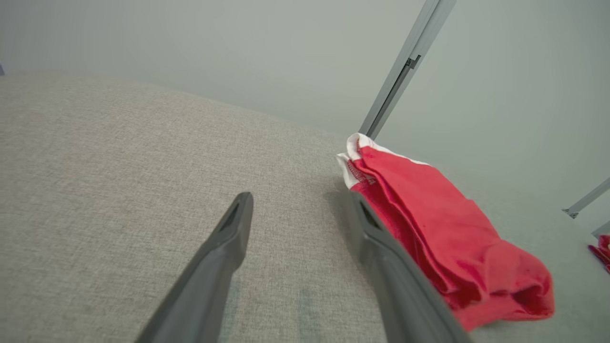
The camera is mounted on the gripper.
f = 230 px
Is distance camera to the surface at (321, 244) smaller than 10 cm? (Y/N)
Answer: N
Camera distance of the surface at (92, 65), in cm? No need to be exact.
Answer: 53 cm
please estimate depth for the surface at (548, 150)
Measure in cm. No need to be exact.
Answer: 75 cm
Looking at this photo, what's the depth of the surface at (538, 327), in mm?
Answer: 192 mm
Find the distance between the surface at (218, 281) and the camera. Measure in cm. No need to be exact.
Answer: 7 cm
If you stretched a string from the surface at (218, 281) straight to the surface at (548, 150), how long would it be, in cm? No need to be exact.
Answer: 110 cm
